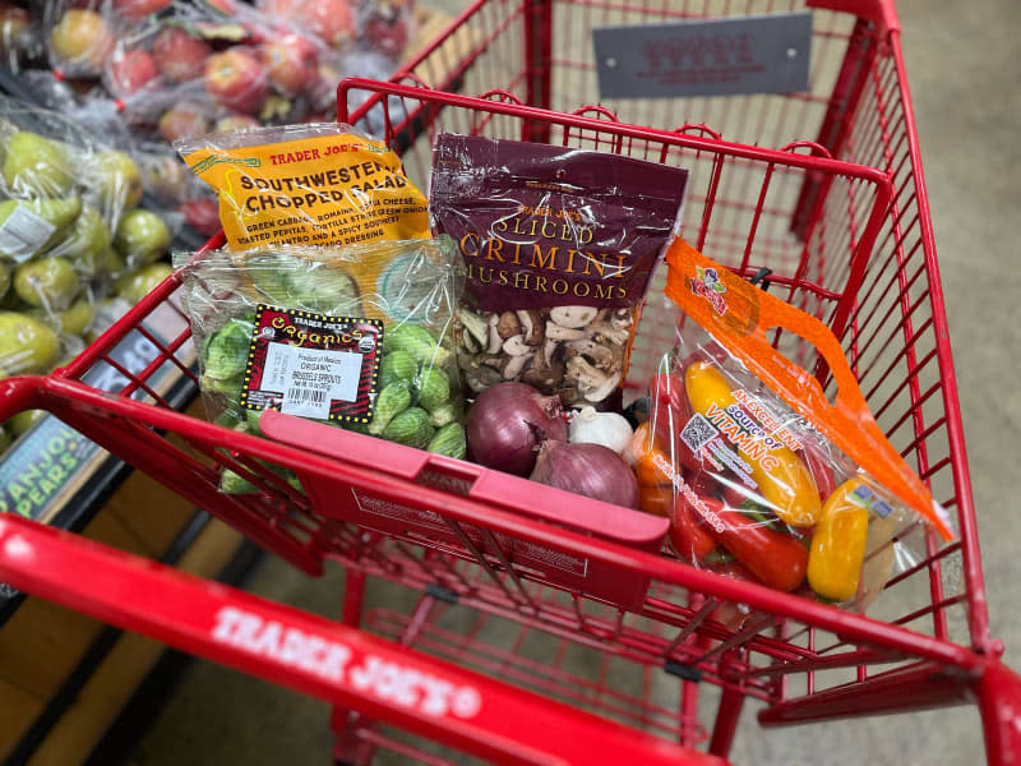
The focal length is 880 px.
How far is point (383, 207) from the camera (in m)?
0.658
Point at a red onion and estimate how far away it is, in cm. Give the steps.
Pixel: (587, 473)
Edge pixels: (539, 456), (637, 488)
Size in pixels = sqrt((637 - 539)^2 + (488 - 456)^2) = 103 px
Real size ≈ 7.0 cm
Depth = focal length * real size / size in pixels = 880 * 7.0 / 103 = 59.8 cm
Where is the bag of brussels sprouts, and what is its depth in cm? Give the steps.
Pixel: (331, 337)
Edge pixels: (190, 319), (453, 355)
Size in pixels = sqrt((453 - 190)^2 + (355 - 319)^2) = 265 px
Real size ≈ 18.9 cm
Depth = focal length * real size / size in pixels = 880 * 18.9 / 265 = 62.8 cm
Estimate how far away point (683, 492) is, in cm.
59.0
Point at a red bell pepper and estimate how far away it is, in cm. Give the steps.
Pixel: (753, 543)
Edge pixels: (682, 494), (804, 577)
Size in pixels = sqrt((804 - 682)^2 + (577 - 494)^2) = 148 px
Real size ≈ 9.4 cm
Depth = focal length * real size / size in pixels = 880 * 9.4 / 148 = 55.9 cm
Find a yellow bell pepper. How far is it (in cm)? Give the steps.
Pixel: (756, 453)
Edge pixels: (688, 365), (814, 522)
Size in pixels = sqrt((814 - 688)^2 + (522 - 365)^2) = 201 px
Real size ≈ 12.9 cm
Depth = focal length * real size / size in pixels = 880 * 12.9 / 201 = 56.5 cm
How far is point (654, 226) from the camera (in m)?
0.606
